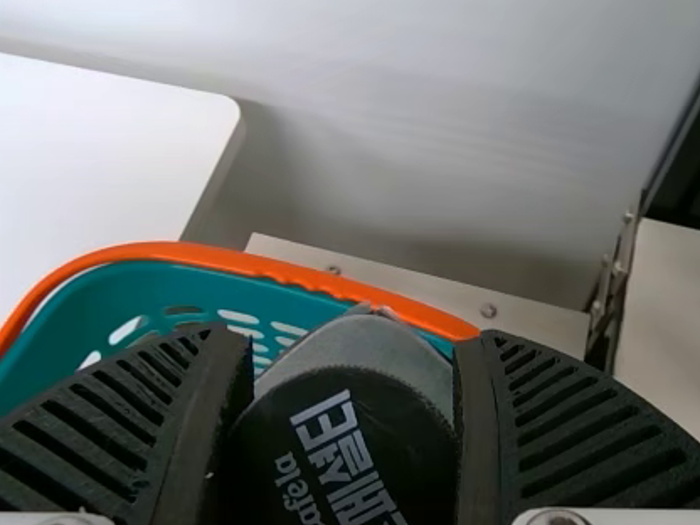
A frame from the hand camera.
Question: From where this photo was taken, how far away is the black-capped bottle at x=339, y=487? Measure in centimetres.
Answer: 9.9 cm

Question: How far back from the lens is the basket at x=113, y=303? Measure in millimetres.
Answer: 390 mm

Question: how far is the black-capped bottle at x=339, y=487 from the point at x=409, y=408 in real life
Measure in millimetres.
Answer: 16 mm

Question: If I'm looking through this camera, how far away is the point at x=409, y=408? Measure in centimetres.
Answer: 10.0 cm

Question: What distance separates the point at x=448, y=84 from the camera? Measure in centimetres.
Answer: 61.8 cm

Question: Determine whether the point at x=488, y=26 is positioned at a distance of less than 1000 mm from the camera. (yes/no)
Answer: Yes

